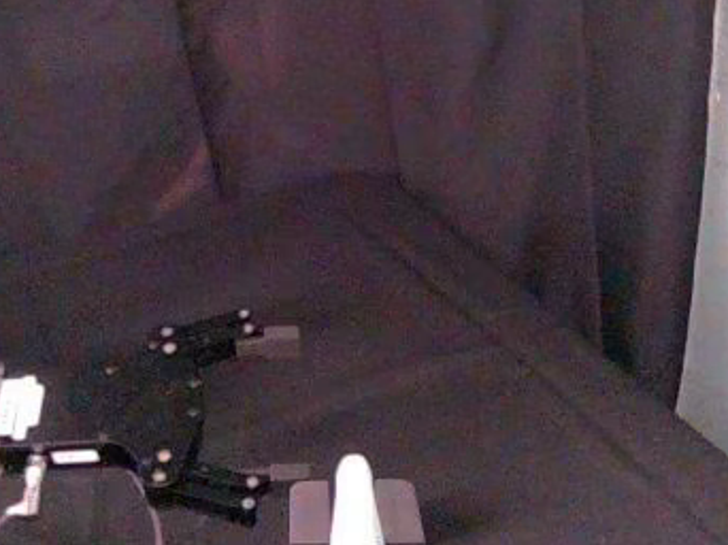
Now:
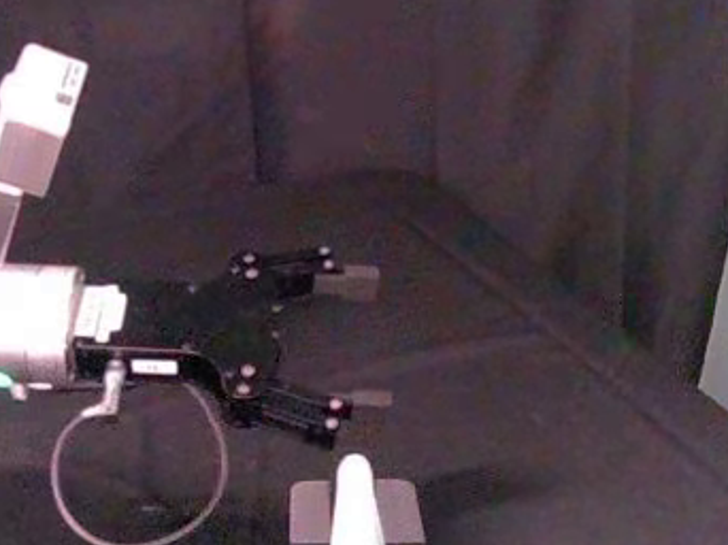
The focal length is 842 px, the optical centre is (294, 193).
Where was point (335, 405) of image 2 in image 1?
[251, 483]
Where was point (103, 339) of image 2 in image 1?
[19, 436]
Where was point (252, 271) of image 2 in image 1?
[169, 345]
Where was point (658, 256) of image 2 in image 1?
[630, 234]
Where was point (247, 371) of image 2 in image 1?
[164, 456]
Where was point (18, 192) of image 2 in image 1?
out of view
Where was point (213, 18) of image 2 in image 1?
[153, 44]
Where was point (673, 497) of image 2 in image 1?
[620, 521]
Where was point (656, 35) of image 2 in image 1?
[606, 13]
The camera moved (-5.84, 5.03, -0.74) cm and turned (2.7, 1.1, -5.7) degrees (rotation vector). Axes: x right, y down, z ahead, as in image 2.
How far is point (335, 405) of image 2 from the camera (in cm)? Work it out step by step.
Match in image 1: (251, 483)
Lens distortion: small
With the camera's turn undone = (251, 483) rotated by (-2.7, -1.1, 5.7) degrees = (203, 522)
Parallax in x = 203 - 335 = -132 px
Pixels from centre = 203 - 294 = -91 px
Depth = (focal length * move right - pixels from centre * move ahead) / parallax = (842 * (-5.84) - (-91) * (-0.74)) / (-132) = (-4917.28 - 67.34) / (-132) = -4984.62 / (-132) = 37.8 cm
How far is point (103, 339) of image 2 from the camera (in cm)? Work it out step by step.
Match in image 1: (19, 436)
Lens distortion: small
With the camera's turn undone = (19, 436) rotated by (-2.7, -1.1, 5.7) degrees = (-28, 451)
Parallax in x = -28 - 103 = -131 px
Pixels from centre = -28 - 294 = -322 px
Depth = (focal length * move right - pixels from centre * move ahead) / parallax = (842 * (-5.84) - (-322) * (-0.74)) / (-131) = (-4917.28 - 238.28) / (-131) = -5155.56 / (-131) = 39.4 cm
